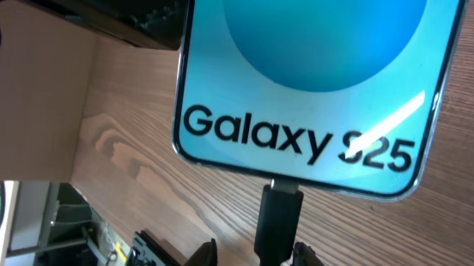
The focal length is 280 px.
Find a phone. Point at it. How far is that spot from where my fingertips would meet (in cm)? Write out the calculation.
Where the fingertips would meet: at (254, 255), depth ≈ 9.5 cm
Phone: at (312, 78), depth ≈ 7.2 cm
Forward = object depth - fingertip depth = 7.2 - 9.5 = -2.3 cm
Right of the fingertips ≈ 1.5 cm
Down from the fingertips ≈ -5.4 cm
Straight-line distance = sqrt(forward^2 + right^2 + down^2) = sqrt((-2.3)^2 + 1.5^2 + (-5.4)^2) = 6.1 cm
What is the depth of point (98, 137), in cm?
70.1
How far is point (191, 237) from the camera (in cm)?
47.1
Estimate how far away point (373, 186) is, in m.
0.073
